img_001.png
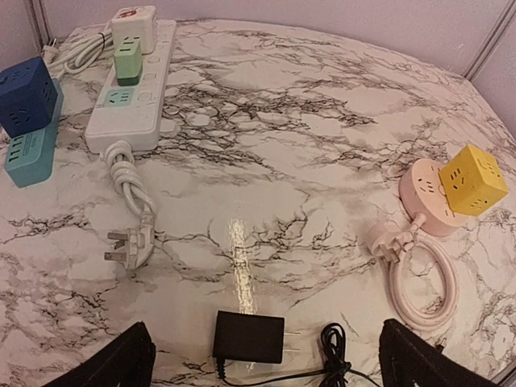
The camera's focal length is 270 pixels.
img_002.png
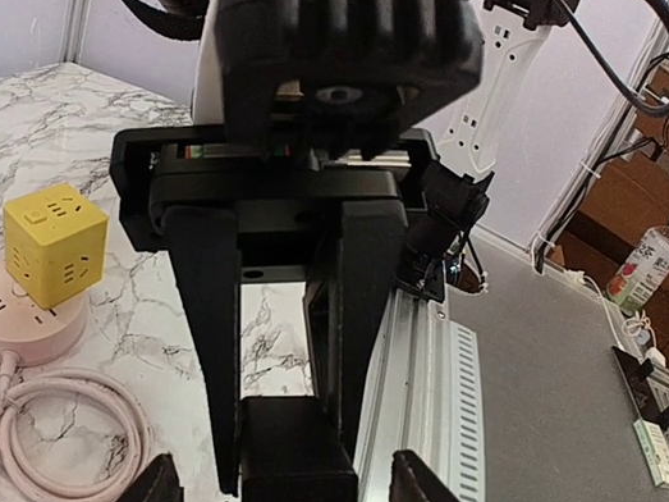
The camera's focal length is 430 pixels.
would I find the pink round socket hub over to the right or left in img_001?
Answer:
right
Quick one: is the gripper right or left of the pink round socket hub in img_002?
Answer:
right
